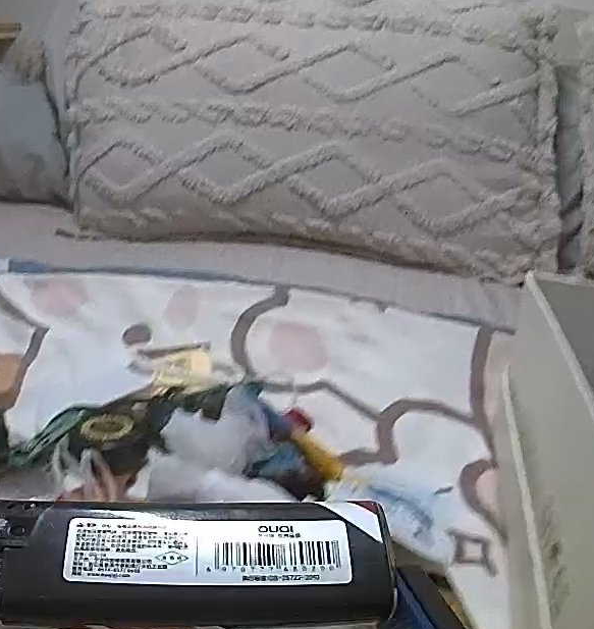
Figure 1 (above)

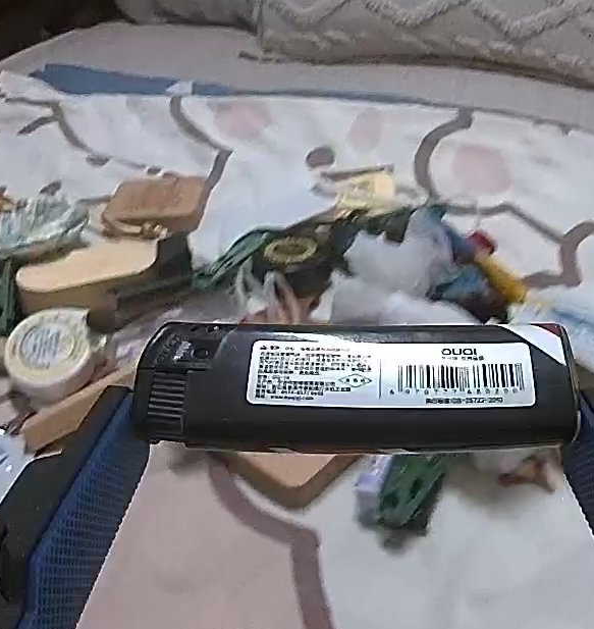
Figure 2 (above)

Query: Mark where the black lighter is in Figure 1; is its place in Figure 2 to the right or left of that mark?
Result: right
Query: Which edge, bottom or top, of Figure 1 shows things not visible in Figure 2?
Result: top
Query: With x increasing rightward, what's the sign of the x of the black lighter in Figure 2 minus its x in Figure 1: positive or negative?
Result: positive
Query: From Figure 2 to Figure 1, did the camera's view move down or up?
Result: up
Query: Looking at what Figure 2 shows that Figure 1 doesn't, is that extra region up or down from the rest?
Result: down
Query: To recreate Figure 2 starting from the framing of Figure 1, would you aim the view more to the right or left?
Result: left
